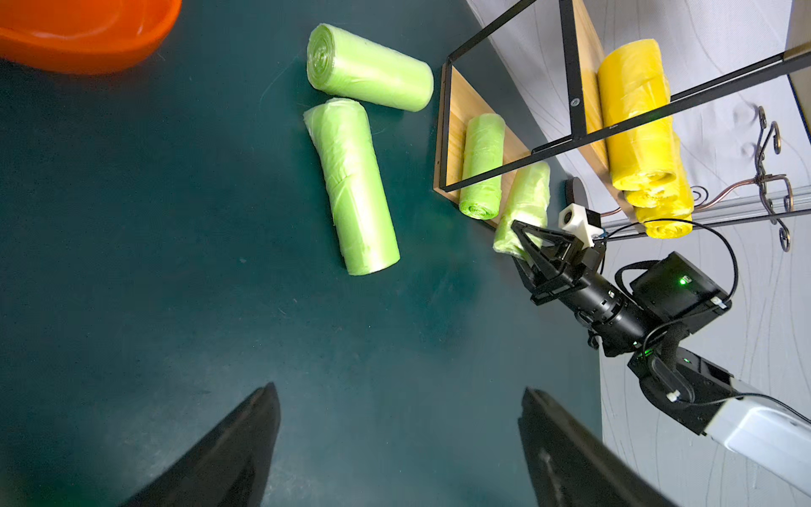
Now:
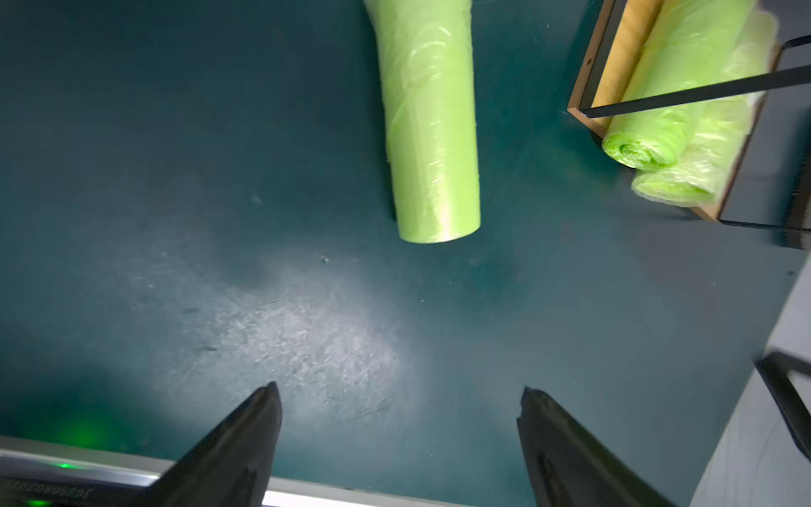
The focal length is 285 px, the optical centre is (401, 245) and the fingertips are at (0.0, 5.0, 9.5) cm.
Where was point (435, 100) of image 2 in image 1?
[362, 184]
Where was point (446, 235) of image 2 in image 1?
[380, 265]
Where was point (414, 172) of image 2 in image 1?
[355, 227]
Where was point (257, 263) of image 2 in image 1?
[245, 308]
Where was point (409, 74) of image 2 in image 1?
[345, 171]
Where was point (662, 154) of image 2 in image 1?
[490, 209]
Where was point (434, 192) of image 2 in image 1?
[369, 237]
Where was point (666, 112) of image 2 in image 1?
[484, 186]
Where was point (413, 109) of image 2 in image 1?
[350, 189]
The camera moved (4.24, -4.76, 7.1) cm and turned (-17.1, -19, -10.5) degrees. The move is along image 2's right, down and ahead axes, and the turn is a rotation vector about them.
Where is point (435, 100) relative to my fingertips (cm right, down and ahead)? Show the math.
Same point in image 1: (362, 184)
Lens distortion: small
Without the rotation = (362, 184) rotated by (17.1, 19, 10.5) degrees = (481, 86)
Shift in x = 481 − 435 = 46 px
Pixels from centre = 481 − 401 = 80 px
Depth = (focal length × move right − pixels from centre × move ahead) ÷ shift = (285 × 4.24 − 80 × 7.1) ÷ 46 = (1208.4 − 568) ÷ 46 = 640.4 ÷ 46 = 13.9 cm
Right of the camera ≈ 1.7 cm
Down from the camera ≈ -6.7 cm
Offset = (right, down, depth) − fingertips = (1.7, -6.7, 13.9) − (0.0, 5.0, 9.5) = (1.7, -11.7, 4.4) cm
Between the fingers? no
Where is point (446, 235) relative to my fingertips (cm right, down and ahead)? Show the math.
Same point in image 1: (380, 265)
Lens distortion: small
Without the rotation = (380, 265) rotated by (17.1, 19, 10.5) degrees = (482, 182)
Shift in y = 182 − 235 = -53 px
Pixels from centre = 182 − 245 = -63 px
Depth = (focal length × move down − pixels from centre × move ahead) ÷ shift = (285 × (-4.76) − (-63) × 7.1) ÷ (-53) = (-1356.6 − (-447.3)) ÷ (-53) = -909.3 ÷ (-53) = 17.2 cm
Right of the camera = (x − centre x) × depth ÷ focal length = (446 − 401) × 17.2 ÷ 285 = 2.7 cm
Down from the camera = (y − centre y) × depth ÷ focal length = (235 − 245) × 17.2 ÷ 285 = -0.6 cm
Offset = (right, down, depth) − fingertips = (2.7, -0.6, 17.2) − (0.0, 5.0, 9.5) = (2.7, -5.6, 7.7) cm
Between the fingers? no
